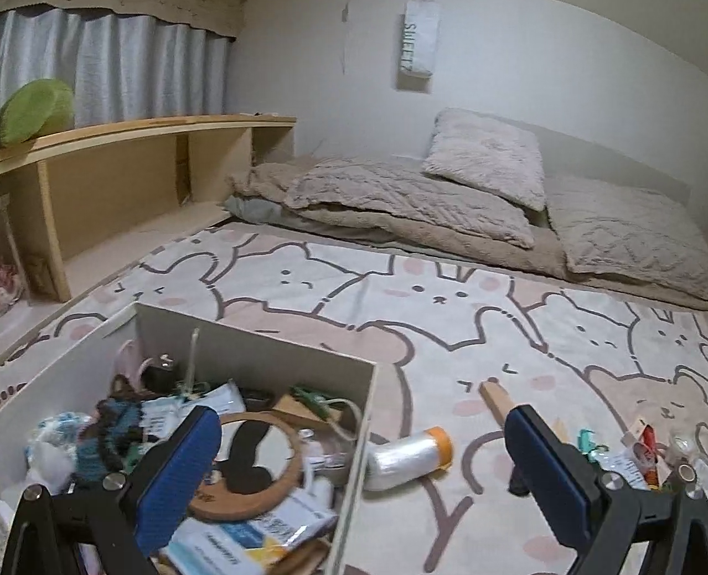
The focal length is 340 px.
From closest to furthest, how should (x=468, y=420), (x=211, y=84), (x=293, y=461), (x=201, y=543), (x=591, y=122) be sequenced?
(x=201, y=543), (x=293, y=461), (x=468, y=420), (x=591, y=122), (x=211, y=84)

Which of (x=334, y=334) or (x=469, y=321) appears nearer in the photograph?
(x=334, y=334)

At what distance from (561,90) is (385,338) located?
1157mm

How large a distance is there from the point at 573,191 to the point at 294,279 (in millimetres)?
914

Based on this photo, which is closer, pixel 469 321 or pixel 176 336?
pixel 176 336

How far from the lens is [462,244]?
0.821 metres

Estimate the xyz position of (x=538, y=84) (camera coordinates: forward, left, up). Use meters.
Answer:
(0.943, -0.659, 0.752)

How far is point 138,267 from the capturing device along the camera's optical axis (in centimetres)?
58.5

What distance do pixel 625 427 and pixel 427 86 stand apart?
46.59 inches

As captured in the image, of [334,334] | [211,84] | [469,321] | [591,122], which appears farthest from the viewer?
[211,84]

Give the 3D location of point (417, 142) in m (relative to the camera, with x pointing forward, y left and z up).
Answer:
(1.163, -0.229, 0.538)

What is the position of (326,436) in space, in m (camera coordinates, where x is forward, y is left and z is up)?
(0.253, 0.022, -0.119)

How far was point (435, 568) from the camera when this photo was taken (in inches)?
7.75

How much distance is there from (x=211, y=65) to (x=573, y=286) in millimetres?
1436

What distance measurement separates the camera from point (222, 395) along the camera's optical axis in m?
0.283

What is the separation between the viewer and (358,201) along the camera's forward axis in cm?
84.7

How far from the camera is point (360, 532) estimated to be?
0.761ft

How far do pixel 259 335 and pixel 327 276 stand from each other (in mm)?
395

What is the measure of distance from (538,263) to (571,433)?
56.1cm

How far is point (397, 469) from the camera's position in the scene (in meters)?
0.265

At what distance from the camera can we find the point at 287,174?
937mm

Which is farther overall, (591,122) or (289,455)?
(591,122)

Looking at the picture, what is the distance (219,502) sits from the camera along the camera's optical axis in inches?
6.41
